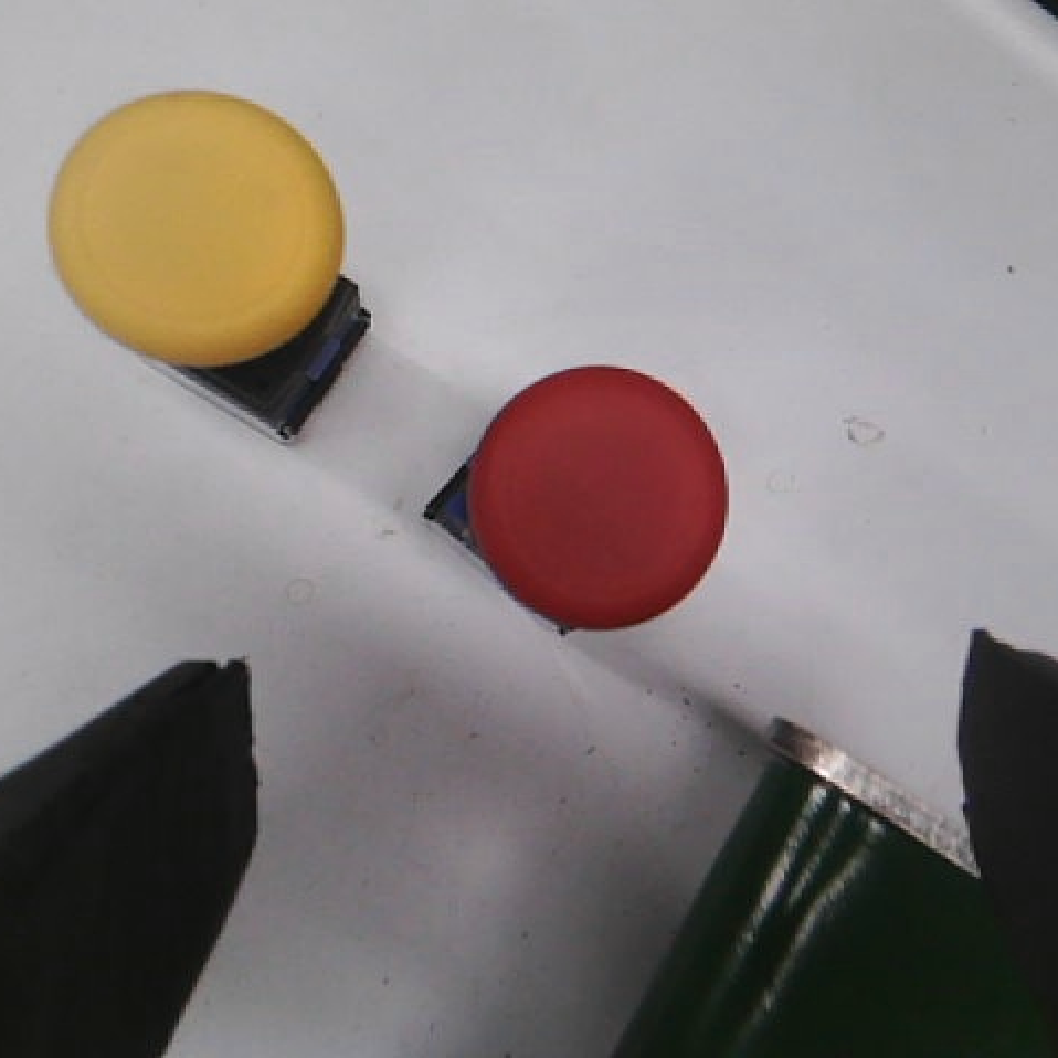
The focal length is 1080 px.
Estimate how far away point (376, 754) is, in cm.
21.7
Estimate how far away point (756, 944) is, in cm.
16.1
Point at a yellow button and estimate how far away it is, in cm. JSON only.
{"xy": [195, 208], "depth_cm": 14.8}
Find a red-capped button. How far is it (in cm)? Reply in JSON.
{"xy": [597, 484], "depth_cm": 15.6}
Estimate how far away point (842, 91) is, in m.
0.26
